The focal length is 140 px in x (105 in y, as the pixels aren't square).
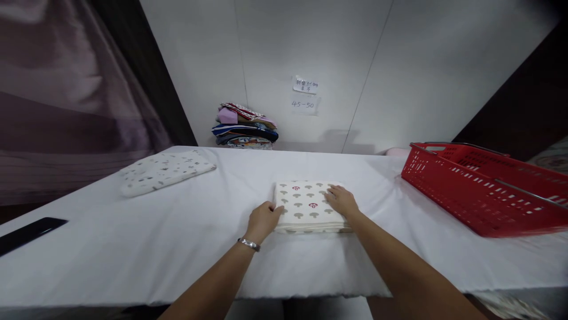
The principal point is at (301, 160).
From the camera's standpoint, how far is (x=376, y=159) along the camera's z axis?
0.963m

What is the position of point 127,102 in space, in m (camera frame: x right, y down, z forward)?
(-1.293, -0.574, 1.025)

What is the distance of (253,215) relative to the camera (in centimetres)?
35.5

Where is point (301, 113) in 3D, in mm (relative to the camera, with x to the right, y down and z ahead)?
(4, -591, 1297)

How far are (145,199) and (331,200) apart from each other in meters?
0.639

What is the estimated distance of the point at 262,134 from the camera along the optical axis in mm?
1043

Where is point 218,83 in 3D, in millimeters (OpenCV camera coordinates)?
(-602, -750, 1008)

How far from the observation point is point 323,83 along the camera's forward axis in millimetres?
1170

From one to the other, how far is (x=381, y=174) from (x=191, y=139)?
65.54 inches

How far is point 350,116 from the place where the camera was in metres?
1.403

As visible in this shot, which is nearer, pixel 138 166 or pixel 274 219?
pixel 274 219

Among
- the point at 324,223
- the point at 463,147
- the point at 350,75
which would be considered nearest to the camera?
the point at 324,223

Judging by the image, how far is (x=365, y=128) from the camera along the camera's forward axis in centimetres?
149.5

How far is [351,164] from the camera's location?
83.8cm

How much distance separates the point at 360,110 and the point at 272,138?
3.198 ft

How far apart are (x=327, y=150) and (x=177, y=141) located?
159.5 cm

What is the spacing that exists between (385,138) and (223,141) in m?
1.679

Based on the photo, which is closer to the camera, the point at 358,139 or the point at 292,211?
the point at 292,211

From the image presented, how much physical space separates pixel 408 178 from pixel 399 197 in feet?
0.625

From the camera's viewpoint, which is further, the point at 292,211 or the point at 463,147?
the point at 463,147

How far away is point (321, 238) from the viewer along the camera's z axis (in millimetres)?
390

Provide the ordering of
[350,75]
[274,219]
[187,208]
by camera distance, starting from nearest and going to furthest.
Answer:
[274,219] < [187,208] < [350,75]

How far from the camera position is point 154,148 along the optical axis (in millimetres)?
1267
